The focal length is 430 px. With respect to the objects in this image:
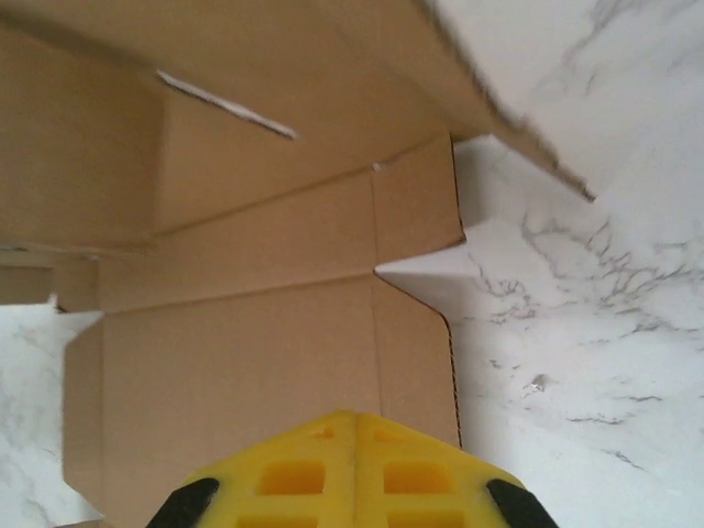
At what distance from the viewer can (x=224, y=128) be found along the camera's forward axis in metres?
0.154

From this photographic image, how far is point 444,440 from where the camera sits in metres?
0.177

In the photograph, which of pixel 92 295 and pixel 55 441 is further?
pixel 55 441

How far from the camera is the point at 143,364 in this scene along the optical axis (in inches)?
12.42

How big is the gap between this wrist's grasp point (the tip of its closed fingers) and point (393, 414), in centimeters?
10.5

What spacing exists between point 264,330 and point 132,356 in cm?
14.5

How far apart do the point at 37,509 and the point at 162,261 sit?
0.996ft

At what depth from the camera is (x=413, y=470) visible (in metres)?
0.070

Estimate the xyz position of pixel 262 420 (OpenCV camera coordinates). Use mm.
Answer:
(-50, 85, 240)

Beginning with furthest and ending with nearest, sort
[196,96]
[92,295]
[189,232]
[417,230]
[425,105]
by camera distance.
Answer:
[92,295], [189,232], [417,230], [425,105], [196,96]

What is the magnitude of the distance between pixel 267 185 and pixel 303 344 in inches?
3.33

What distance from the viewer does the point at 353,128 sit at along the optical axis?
0.164m

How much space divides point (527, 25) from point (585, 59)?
0.029m

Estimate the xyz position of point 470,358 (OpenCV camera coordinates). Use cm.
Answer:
(4.8, 3.6, 17.5)

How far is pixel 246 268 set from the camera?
25.6 cm

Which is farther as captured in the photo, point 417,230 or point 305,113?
point 417,230

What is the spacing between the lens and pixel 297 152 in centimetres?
18.4

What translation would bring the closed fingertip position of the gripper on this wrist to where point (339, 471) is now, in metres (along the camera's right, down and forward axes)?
(-0.002, -0.005, -0.028)

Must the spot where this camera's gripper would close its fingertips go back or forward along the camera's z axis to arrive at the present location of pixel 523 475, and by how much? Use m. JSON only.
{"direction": "forward", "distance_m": 0.067}

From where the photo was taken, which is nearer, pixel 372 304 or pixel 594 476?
pixel 594 476

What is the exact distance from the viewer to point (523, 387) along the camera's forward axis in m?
0.162

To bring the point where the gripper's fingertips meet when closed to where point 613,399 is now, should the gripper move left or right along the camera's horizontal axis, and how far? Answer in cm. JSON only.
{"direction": "right", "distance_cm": 8.8}

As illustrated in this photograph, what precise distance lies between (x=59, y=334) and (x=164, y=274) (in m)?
0.185

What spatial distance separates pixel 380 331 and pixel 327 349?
0.108 ft

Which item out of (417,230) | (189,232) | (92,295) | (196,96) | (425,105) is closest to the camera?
(196,96)

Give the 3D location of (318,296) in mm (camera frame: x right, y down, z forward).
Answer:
(-17, 15, 222)

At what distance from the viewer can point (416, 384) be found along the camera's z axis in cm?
18.7
